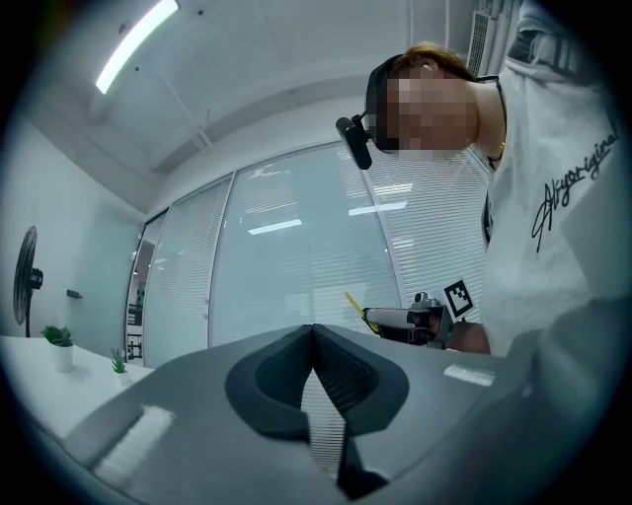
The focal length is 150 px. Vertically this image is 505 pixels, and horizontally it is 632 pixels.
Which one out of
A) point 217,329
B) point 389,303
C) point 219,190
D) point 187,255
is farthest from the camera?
point 219,190

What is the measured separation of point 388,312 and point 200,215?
5.218 ft

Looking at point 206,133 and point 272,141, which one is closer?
point 272,141

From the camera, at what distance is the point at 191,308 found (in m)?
0.835

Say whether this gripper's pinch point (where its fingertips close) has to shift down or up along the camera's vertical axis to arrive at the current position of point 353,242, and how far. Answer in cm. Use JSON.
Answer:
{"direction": "up", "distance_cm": 10.5}

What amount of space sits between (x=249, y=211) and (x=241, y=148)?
3.416 ft

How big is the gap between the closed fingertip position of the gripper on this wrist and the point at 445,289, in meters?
0.247

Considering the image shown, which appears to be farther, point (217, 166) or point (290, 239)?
point (217, 166)

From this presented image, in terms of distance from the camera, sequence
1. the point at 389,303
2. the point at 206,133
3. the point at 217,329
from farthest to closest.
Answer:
1. the point at 206,133
2. the point at 217,329
3. the point at 389,303

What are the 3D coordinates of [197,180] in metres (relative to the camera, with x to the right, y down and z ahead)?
(-1.400, -0.835, 1.376)

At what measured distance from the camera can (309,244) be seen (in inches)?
32.52

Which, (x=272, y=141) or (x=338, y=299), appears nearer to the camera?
(x=338, y=299)

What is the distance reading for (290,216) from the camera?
921 millimetres

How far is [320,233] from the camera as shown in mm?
836

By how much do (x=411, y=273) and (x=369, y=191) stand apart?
1.792 feet

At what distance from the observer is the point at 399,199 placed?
806 mm

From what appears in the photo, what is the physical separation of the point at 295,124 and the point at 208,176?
44.33 inches

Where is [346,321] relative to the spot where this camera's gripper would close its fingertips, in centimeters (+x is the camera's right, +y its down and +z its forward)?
(12.7, 27.0, 53.8)

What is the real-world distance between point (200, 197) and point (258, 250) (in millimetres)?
1104

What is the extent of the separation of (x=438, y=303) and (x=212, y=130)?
2909 millimetres

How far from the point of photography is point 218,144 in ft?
5.428

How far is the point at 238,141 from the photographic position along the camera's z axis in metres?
1.502

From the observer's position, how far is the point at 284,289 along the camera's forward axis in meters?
0.762

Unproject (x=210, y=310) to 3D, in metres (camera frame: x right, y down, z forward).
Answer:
(-0.682, 0.377, 0.801)

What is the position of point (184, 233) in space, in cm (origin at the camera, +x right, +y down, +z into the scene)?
(-127.0, -17.7, 113.9)

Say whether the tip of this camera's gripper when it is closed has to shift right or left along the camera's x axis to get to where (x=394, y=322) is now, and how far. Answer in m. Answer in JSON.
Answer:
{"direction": "right", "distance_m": 0.136}

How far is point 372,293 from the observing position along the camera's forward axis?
66.7 centimetres
